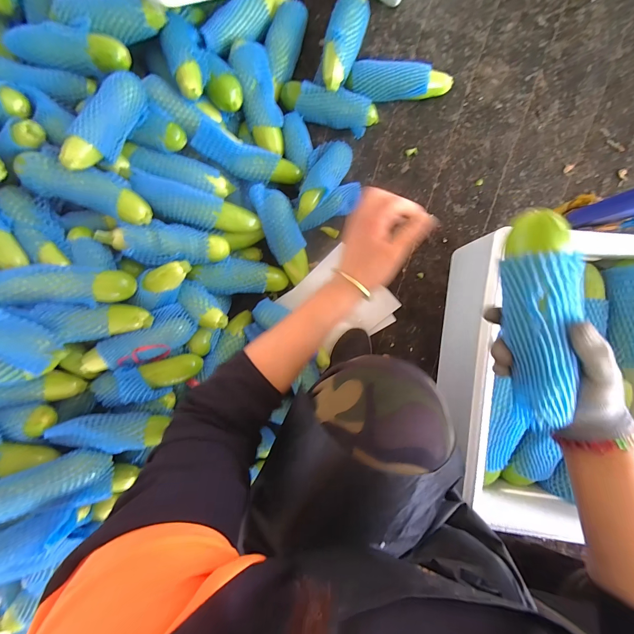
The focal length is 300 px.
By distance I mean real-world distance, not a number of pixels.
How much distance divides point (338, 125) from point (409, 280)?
0.40m

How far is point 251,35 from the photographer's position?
653 mm

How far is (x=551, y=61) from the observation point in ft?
2.20

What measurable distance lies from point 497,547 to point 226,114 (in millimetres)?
913

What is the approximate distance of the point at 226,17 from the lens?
24.95 inches

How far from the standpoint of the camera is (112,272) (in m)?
0.53

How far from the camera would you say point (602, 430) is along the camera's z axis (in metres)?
0.29

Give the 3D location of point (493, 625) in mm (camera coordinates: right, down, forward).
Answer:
(106, 185, 178)

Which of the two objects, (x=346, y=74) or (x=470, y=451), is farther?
(x=346, y=74)

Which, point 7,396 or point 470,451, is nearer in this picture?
point 470,451

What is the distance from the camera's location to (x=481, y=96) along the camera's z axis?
0.69 meters

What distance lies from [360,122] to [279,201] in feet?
0.90

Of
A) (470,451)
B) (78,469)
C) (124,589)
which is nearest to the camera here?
(124,589)

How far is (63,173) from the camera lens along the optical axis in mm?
513

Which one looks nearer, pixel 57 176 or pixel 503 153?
pixel 57 176

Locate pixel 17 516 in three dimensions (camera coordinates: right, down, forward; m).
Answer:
(-0.492, 0.327, 0.487)

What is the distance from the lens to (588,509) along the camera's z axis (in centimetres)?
30.4

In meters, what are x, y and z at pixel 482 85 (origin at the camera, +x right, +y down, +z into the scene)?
(0.386, -0.539, 0.689)

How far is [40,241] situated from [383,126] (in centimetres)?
75.1

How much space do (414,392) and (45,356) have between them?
1.808 feet

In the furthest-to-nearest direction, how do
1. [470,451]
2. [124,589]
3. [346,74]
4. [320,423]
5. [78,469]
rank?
1. [346,74]
2. [78,469]
3. [470,451]
4. [320,423]
5. [124,589]

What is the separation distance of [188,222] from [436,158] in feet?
1.92

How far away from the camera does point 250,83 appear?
24.93 inches
